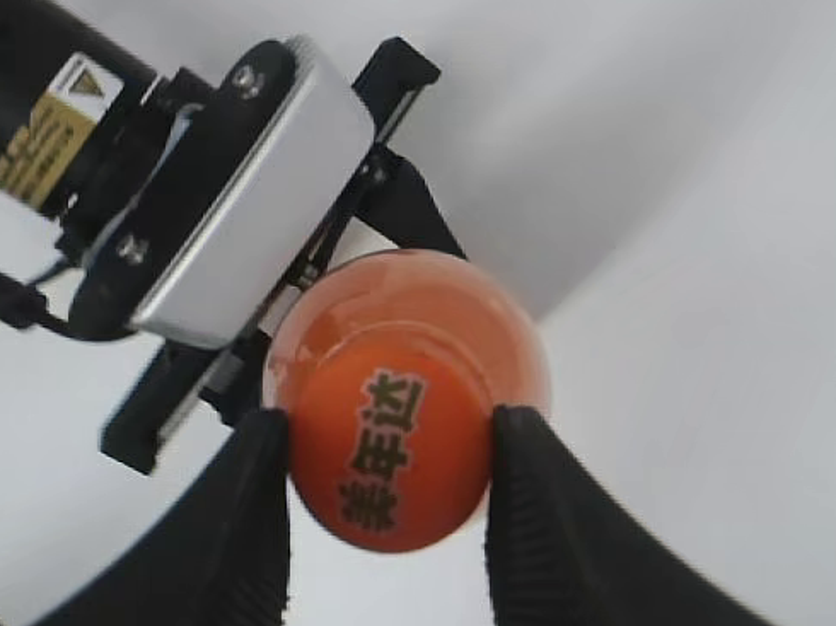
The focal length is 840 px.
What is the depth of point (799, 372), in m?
0.346
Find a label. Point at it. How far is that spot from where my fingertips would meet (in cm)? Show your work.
Where the fingertips would meet: at (393, 475), depth ~ 12.1 cm
Label: at (84, 91), depth ~ 22.8 cm
Forward = object depth - fingertip depth = 22.8 - 12.1 = 10.7 cm
Right of the fingertips ~ -8.5 cm
Down from the fingertips ~ -8.2 cm
Straight-line distance = sqrt(forward**2 + right**2 + down**2) = sqrt(10.7**2 + (-8.5)**2 + (-8.2)**2) = 15.9 cm
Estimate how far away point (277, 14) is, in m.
0.357
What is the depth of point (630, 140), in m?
0.348
